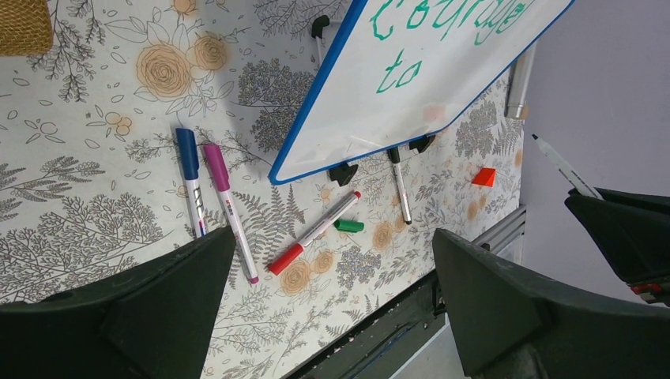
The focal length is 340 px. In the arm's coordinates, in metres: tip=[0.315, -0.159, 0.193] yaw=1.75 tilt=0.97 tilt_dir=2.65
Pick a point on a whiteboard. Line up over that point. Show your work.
Whiteboard: at (419, 53)
Where the gripper would land: (190, 188)
Offset right in the picture ≈ 0.131 m
Offset up in the picture ≈ 0.104 m
Picture right, in the arm's axes = (cos(yaw), sin(yaw)) = (cos(1.75), sin(1.75)) = (-0.178, 0.984)
Picture up, in the arm's axes = (-sin(yaw), cos(yaw)) = (-0.984, -0.178)
Move = offset right × picture right + offset up × picture up = 0.131 × (-0.178, 0.984) + 0.104 × (-0.984, -0.178) = (-0.126, 0.110) m
Goal = tip + move = (0.315, -0.159) + (-0.126, 0.110) = (0.189, -0.049) m
Length of the move = √((-0.126)² + 0.110²) = 0.167 m
Lined up before the move (within 0.02 m)? 0.167 ≥ 0.02, so no
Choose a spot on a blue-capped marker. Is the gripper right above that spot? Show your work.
Blue-capped marker: at (185, 133)
Where the gripper would land: (190, 188)
Offset right in the picture ≈ -0.002 m
Offset up in the picture ≈ 0.044 m
Picture right, in the arm's axes = (cos(yaw), sin(yaw)) = (cos(1.75), sin(1.75)) = (-0.178, 0.984)
Picture up, in the arm's axes = (-sin(yaw), cos(yaw)) = (-0.984, -0.178)
Move = offset right × picture right + offset up × picture up = -0.002 × (-0.178, 0.984) + 0.044 × (-0.984, -0.178) = (-0.043, -0.010) m
Goal = tip + move = (0.315, -0.159) + (-0.043, -0.010) = (0.272, -0.169) m
Length of the move = √((-0.043)² + (-0.010)²) = 0.044 m
Lined up (within 0.02 m)? 0.044 ≥ 0.02, so no
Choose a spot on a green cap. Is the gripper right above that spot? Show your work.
Green cap: at (350, 227)
Where the gripper would land: (190, 188)
Offset right in the picture ≈ 0.185 m
Offset up in the picture ≈ -0.066 m
Picture right, in the arm's axes = (cos(yaw), sin(yaw)) = (cos(1.75), sin(1.75)) = (-0.178, 0.984)
Picture up, in the arm's axes = (-sin(yaw), cos(yaw)) = (-0.984, -0.178)
Move = offset right × picture right + offset up × picture up = 0.185 × (-0.178, 0.984) + (-0.066) × (-0.984, -0.178) = (0.032, 0.194) m
Goal = tip + move = (0.315, -0.159) + (0.032, 0.194) = (0.347, 0.035) m
Length of the move = √(0.032² + 0.194²) = 0.197 m
Lined up (within 0.02 m)? 0.197 ≥ 0.02, so no
